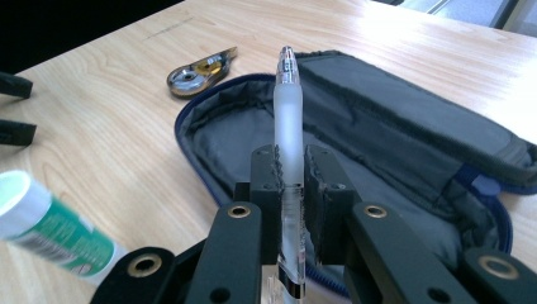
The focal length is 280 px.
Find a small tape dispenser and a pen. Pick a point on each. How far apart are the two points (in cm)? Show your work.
Small tape dispenser: at (196, 76), depth: about 30.5 cm
Pen: at (291, 160), depth: about 9.7 cm
Offset across the image: about 12.3 cm
Depth offset = 30.5 - 9.7 = 20.8 cm
Distance = sqrt(offset across the image^2 + depth offset^2) = sqrt(12.3^2 + 20.8^2) = 24.2 cm
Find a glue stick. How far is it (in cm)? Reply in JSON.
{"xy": [42, 226], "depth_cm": 12.4}
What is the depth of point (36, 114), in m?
0.311
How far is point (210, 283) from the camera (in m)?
0.049
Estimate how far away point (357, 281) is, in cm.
6.7
